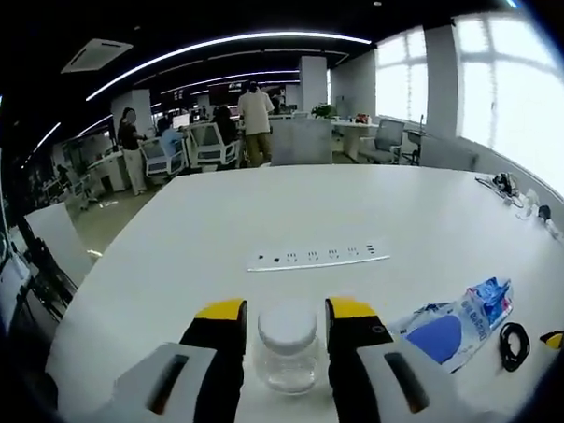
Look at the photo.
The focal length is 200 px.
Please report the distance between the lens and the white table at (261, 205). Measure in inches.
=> It's roughly 22.1 in from the lens.
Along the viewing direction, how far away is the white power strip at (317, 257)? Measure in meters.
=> Depth: 0.373 m.
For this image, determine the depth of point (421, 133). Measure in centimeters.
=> Roughly 213.1 cm.
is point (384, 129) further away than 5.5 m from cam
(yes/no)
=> No
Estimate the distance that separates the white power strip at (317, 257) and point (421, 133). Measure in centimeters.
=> Best guess: 285.9 cm.
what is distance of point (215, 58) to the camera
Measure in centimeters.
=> 378.8 cm.
